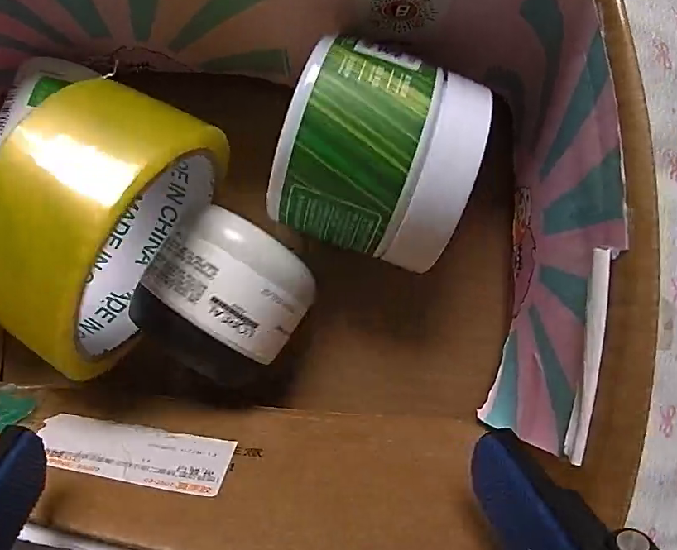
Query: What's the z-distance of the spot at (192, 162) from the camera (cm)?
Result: 14.4 cm
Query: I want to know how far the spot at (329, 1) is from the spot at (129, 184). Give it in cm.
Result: 8.5 cm
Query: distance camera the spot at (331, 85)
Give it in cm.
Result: 13.8 cm
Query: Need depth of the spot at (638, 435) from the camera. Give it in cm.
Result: 10.3 cm
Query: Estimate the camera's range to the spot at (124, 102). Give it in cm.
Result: 13.4 cm
